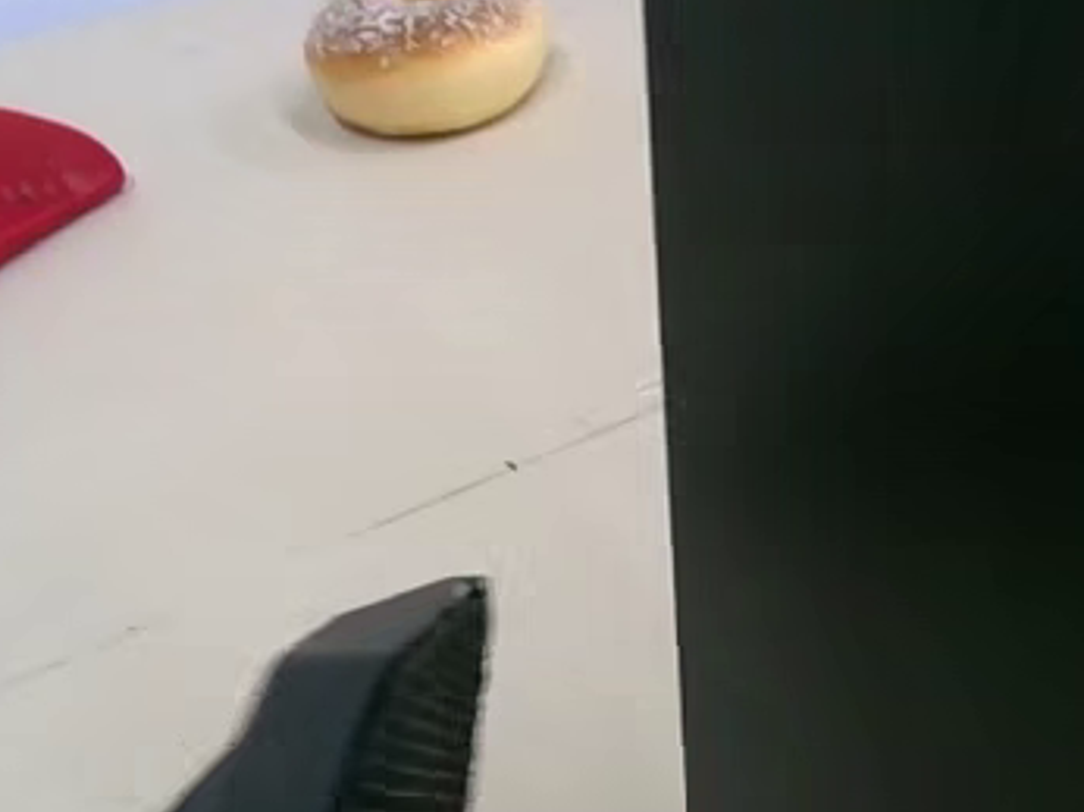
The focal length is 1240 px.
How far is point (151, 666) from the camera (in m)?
0.228
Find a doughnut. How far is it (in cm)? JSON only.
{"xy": [430, 42], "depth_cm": 38.5}
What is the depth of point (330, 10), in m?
0.411
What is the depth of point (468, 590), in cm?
9.1
